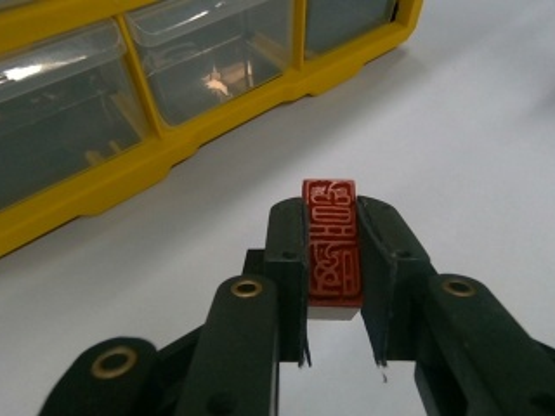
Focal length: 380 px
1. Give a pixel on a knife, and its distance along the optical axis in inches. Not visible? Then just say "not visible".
not visible
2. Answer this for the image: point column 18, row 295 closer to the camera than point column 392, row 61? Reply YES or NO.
YES.
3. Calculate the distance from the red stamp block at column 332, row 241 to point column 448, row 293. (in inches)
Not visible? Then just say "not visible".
1.2 inches.
